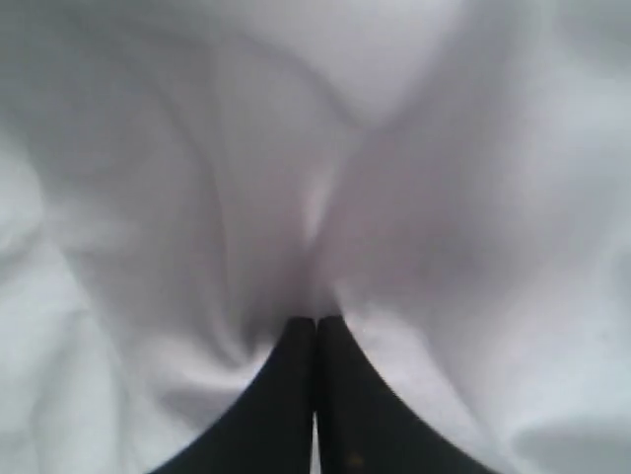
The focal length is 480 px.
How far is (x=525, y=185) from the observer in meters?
0.106

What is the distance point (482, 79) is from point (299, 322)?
0.067 meters

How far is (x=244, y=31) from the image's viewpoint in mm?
105

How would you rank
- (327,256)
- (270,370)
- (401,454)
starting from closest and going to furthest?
(401,454)
(270,370)
(327,256)

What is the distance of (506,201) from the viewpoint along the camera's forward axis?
0.107 m

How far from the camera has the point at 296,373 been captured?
0.292 feet

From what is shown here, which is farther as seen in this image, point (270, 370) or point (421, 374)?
point (421, 374)

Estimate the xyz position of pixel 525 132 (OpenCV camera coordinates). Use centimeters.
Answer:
(4.5, -1.8, 10.5)

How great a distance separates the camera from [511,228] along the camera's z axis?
108mm

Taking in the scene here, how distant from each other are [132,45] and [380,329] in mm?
86

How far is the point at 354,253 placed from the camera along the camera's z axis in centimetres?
11.5

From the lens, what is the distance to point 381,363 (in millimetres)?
119

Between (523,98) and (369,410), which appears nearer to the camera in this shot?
(369,410)

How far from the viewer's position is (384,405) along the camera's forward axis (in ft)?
0.258

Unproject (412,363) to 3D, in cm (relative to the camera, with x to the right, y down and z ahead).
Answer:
(2.4, 3.6, 11.7)

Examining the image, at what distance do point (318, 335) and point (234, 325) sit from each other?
27 millimetres

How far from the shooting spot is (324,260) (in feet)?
0.382

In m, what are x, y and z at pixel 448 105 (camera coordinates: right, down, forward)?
(0.029, -0.024, 0.106)

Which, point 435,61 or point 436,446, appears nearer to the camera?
point 436,446

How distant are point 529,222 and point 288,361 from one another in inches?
2.38

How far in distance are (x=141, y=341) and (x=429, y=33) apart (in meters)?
0.099

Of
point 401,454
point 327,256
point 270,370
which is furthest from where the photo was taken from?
point 327,256
